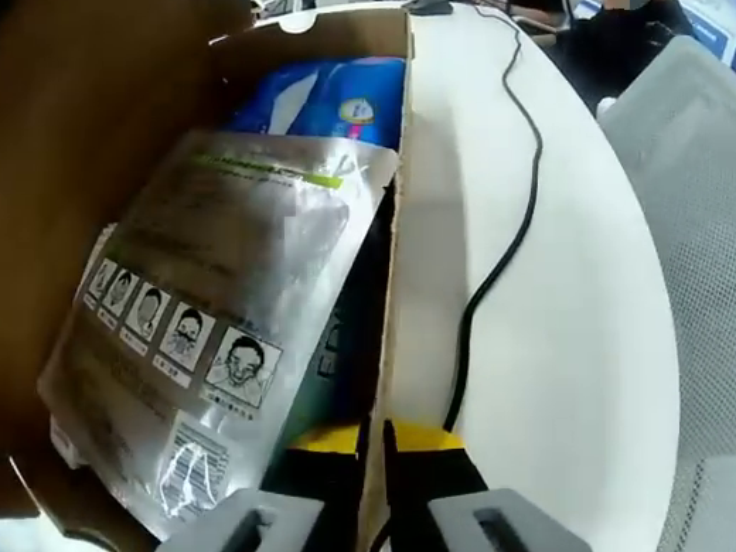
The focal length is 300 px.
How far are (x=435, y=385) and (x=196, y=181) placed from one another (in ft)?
0.451

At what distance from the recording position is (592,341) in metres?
0.120

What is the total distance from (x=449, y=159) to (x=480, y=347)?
0.401ft

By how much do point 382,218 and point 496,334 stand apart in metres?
0.078

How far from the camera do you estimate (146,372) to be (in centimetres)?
7.6

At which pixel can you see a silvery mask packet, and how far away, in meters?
[218,329], 0.082 meters

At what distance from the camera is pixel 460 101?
214mm

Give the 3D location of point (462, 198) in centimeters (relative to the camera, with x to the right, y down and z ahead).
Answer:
(5.5, -4.6, 16.6)

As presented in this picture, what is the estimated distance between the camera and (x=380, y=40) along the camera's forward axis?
154 millimetres

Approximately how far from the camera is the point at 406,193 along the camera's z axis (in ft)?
0.564

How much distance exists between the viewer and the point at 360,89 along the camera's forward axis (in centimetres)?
13.1

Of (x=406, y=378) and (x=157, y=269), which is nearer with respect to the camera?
(x=157, y=269)

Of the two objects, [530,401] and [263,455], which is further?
[530,401]

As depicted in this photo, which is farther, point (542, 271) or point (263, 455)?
point (542, 271)

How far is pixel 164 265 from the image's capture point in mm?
92

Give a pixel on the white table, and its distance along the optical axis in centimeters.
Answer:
[565, 341], 12.3 centimeters

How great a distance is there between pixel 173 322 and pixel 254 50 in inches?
7.76

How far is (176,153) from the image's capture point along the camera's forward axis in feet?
0.396

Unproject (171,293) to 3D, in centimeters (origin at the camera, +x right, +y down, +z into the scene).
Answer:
(-6.8, 0.5, 8.8)

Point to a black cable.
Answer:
[527, 217]

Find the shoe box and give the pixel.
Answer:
[392,299]

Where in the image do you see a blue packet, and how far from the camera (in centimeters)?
(330, 101), 12.7 centimeters
